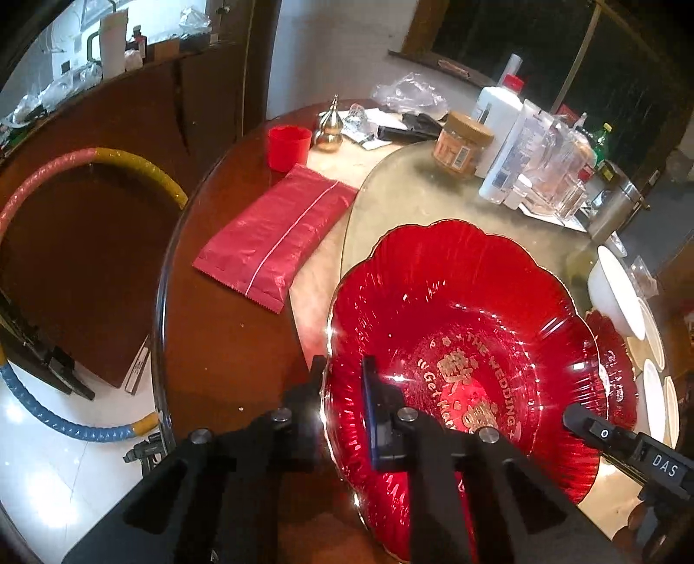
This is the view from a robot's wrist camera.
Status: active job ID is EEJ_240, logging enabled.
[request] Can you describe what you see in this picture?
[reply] A black gripper is at the rim of a shiny red scalloped dish with gold lettering, on a round wooden table that also holds a red packet, a small red cup, bottles and white bowls.
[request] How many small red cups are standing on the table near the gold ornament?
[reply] There is one small red cup there.
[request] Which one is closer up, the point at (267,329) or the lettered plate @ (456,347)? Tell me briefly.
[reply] The lettered plate @ (456,347).
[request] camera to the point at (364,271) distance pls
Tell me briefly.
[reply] Roughly 5.0 inches.
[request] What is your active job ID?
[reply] My active job ID is EEJ_240.
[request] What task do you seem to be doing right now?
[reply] I seem to be gripping a large red dish by its rim to pick it up or move it.
